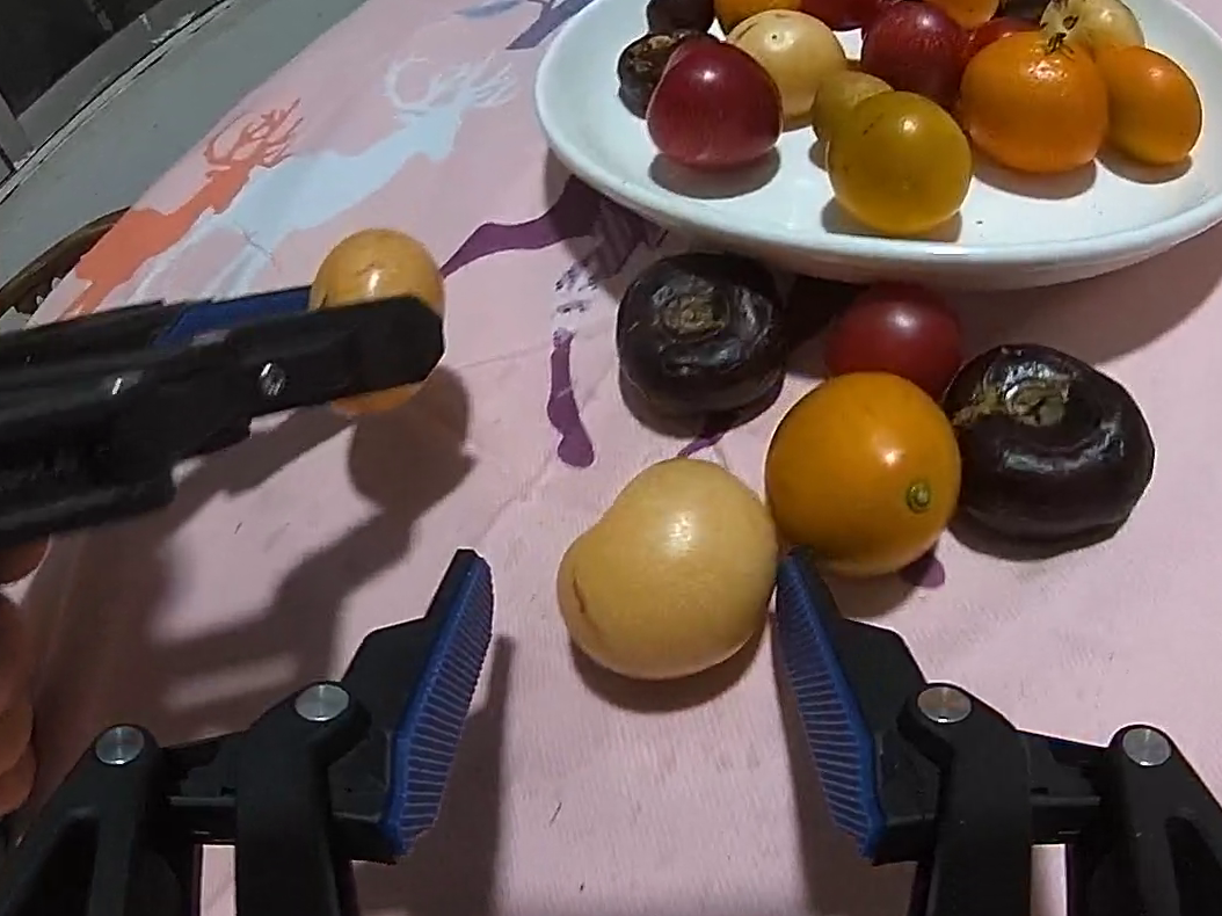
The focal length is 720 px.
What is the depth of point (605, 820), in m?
0.114
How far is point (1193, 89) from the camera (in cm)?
15.1
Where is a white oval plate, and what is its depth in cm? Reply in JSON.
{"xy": [1009, 216], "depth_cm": 17.6}
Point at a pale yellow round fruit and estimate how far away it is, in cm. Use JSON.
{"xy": [661, 593], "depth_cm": 11.2}
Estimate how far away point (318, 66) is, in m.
0.412
